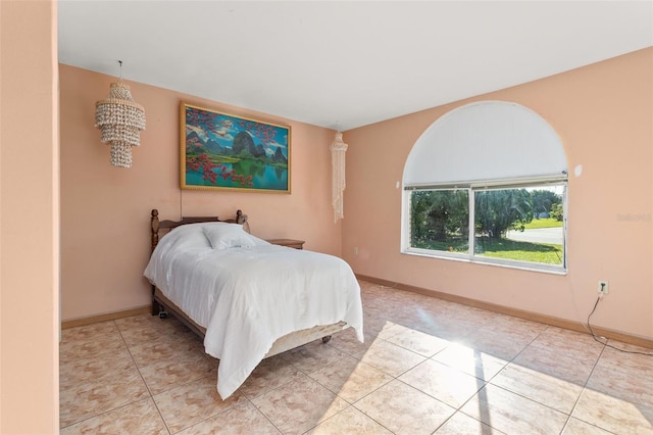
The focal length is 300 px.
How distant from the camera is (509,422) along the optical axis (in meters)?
1.64

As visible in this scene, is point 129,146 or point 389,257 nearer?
point 129,146

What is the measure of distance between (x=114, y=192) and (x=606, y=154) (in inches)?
190

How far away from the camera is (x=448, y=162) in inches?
154

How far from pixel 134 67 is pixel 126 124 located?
0.64 m

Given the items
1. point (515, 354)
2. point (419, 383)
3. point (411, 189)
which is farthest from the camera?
point (411, 189)

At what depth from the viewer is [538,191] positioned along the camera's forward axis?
3.23 m

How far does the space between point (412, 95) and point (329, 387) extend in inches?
127

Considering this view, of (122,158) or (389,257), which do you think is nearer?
(122,158)

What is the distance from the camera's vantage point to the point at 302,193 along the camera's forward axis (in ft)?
15.6

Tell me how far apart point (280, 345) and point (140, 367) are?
106cm

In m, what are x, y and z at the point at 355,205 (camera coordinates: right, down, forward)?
(0.49, -0.20, 5.06)

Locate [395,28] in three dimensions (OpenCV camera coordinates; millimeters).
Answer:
(528, -1450, 2281)

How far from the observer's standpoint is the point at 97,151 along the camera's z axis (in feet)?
9.91

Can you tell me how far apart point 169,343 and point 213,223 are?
53.0 inches

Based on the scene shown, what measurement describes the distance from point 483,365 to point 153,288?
3298 mm

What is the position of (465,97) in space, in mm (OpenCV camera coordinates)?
(1694, -1458, 3621)

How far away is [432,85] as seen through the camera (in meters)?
3.29

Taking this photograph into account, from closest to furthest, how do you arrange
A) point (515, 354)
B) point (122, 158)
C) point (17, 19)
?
point (17, 19)
point (515, 354)
point (122, 158)

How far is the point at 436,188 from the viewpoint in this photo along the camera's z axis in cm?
409

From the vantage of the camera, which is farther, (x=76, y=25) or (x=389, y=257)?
(x=389, y=257)

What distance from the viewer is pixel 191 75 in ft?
10.1

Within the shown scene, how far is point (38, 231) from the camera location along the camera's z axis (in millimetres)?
758
